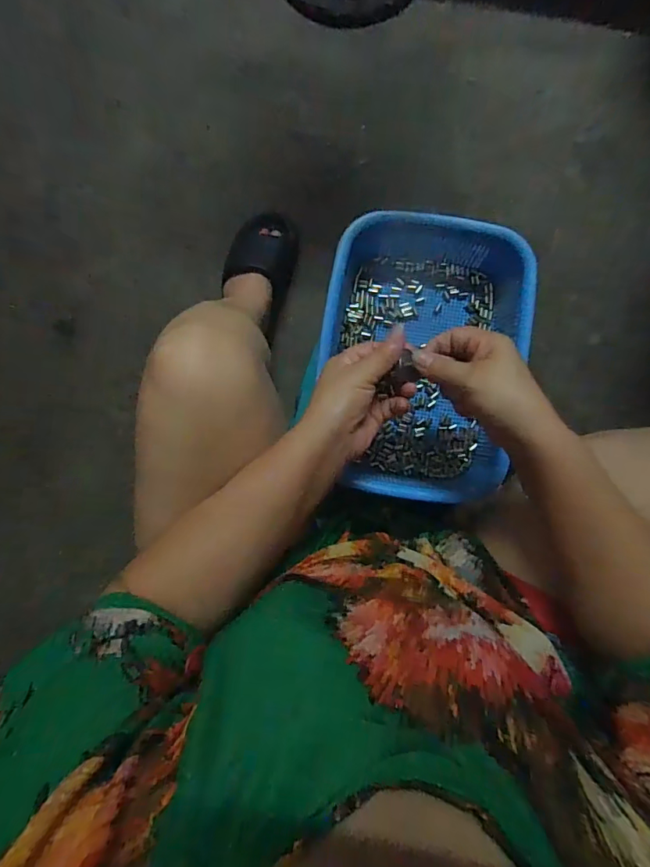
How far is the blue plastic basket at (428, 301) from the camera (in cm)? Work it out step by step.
Opposite edges: (423, 212), (423, 501)
Physical span ≈ 32.0 cm
Apparent span = 501 - 212 = 289 px
Focal length ≈ 460 px
Distance from the camera = focal length * physical span / apparent span = 460 * 32.0 / 289 = 50.9 cm
